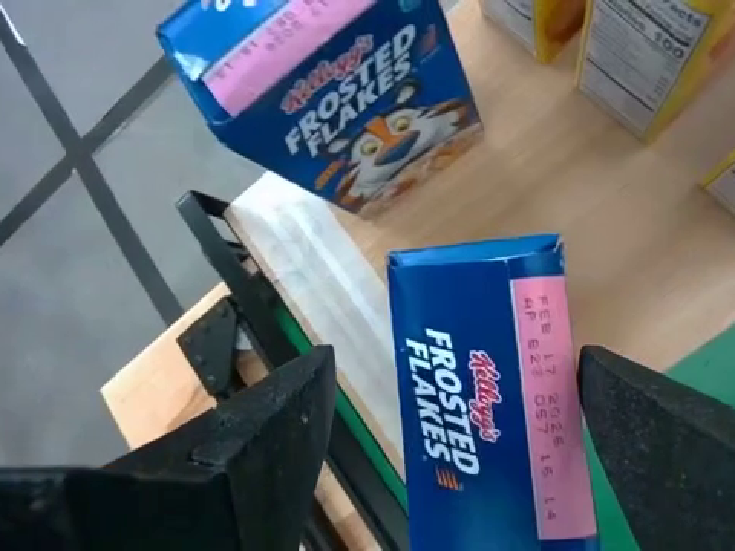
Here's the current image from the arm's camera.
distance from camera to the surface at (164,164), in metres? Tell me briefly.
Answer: The surface at (164,164) sits 1.466 m from the camera.
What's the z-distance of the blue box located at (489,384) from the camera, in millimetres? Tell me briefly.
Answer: In camera coordinates, the blue box located at (489,384) has a depth of 103 mm.
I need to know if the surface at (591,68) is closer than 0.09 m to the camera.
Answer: No.
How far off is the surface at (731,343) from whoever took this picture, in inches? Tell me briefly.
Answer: From the lens, the surface at (731,343) is about 12.1 in away.
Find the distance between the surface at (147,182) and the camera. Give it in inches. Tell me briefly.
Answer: From the lens, the surface at (147,182) is about 58.3 in away.
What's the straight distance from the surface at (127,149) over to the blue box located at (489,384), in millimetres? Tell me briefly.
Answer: The distance from the surface at (127,149) to the blue box located at (489,384) is 1636 mm.
